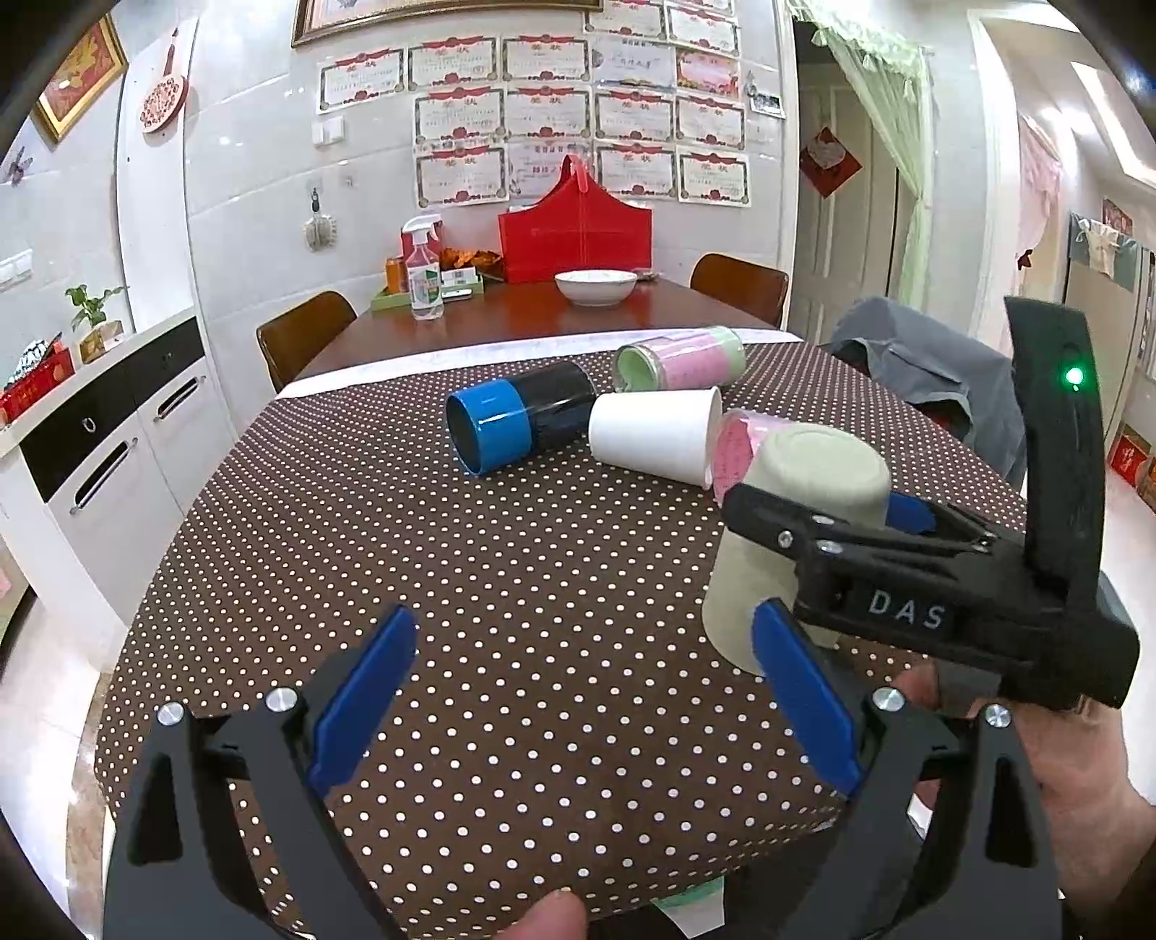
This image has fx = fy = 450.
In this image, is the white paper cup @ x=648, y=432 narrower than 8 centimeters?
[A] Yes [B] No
[A] Yes
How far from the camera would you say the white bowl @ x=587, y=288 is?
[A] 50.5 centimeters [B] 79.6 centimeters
[B] 79.6 centimeters
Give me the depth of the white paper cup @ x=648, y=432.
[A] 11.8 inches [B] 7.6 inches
[A] 11.8 inches
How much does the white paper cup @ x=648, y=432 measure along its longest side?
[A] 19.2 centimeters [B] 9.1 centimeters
[B] 9.1 centimeters
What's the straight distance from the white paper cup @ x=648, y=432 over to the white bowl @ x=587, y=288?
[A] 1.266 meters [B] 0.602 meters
[B] 0.602 meters
